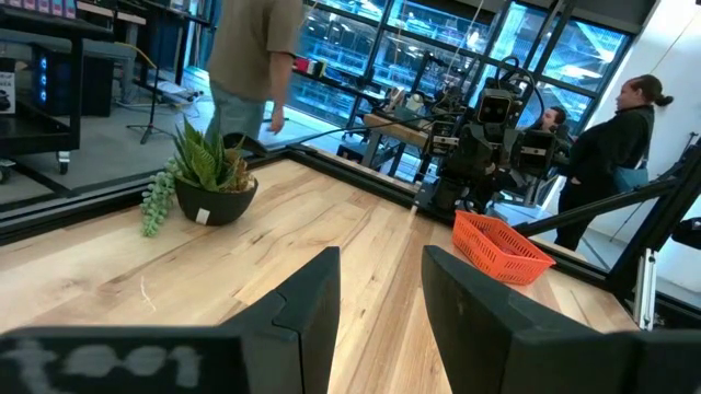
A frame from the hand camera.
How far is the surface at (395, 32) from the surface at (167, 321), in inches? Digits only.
156.0
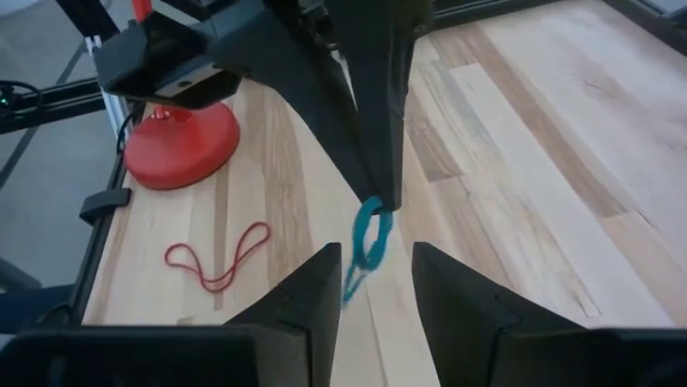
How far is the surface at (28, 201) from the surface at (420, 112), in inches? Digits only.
79.2
